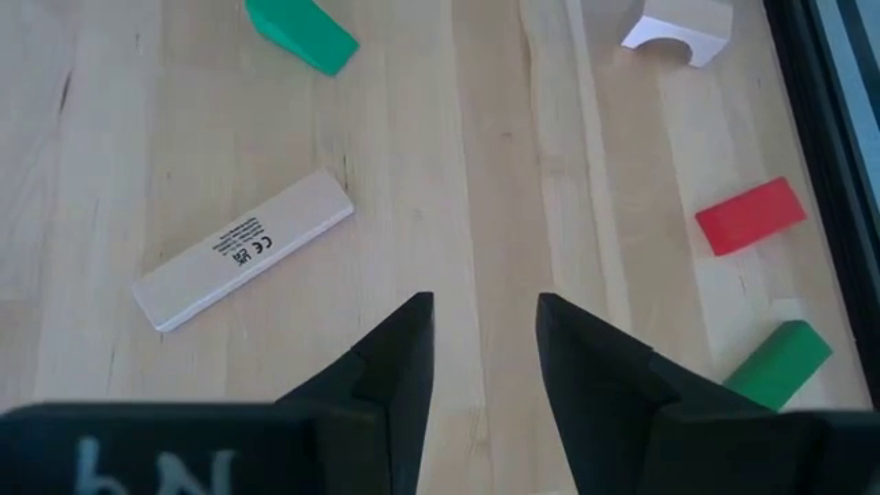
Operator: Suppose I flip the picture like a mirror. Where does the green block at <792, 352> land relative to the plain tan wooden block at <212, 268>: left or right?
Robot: Left.
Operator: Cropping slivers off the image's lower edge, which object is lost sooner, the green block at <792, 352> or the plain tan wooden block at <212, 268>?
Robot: The green block.
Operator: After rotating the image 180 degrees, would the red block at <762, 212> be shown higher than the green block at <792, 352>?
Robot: No.
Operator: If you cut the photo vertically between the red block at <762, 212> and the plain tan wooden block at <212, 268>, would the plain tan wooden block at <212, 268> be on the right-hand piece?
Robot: No.
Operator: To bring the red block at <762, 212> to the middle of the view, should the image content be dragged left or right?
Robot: Left.
